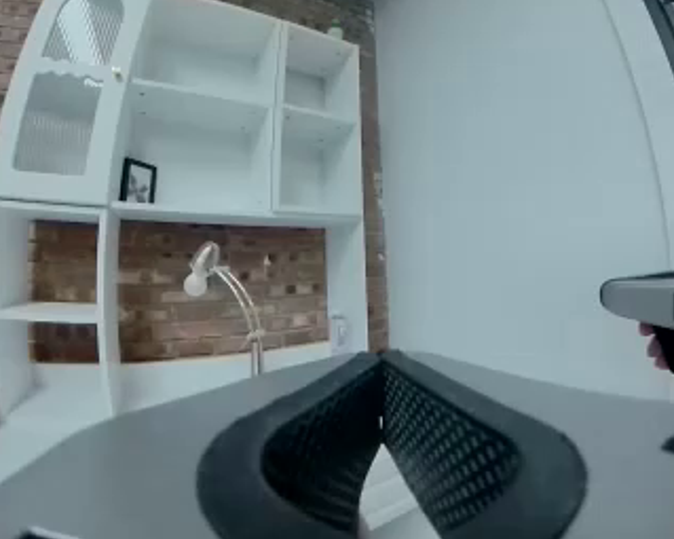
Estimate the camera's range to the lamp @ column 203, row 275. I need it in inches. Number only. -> 26.5
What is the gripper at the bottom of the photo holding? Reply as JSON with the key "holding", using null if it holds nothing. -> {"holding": null}
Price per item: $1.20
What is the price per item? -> The price per item is $1.20.
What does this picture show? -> A gripper's dark, textured fingers are in front of a white shelving unit with a lamp, set against a brick wall.
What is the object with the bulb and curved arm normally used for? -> It is used to give light.
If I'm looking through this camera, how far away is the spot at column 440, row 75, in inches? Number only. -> 40.0
